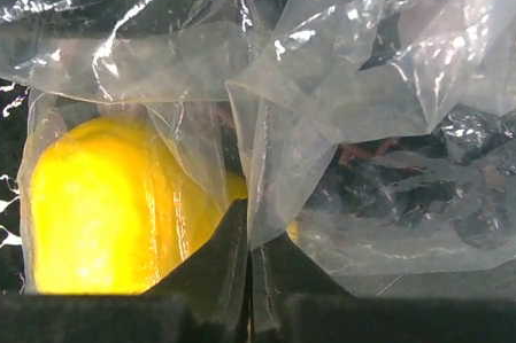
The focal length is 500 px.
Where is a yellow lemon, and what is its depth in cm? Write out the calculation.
Position in the image: (102, 219)
Edge pixels: (32, 272), (173, 156)
Size in pixels = √((173 − 32)² + (272 − 156)²) = 183 px
True size ≈ 5.6 cm
Distance from the camera = focal length × true size ÷ size in pixels = 500 × 5.6 ÷ 183 = 15.3 cm
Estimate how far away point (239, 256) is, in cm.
9.8
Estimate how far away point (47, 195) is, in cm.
15.0
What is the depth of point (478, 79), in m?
0.160
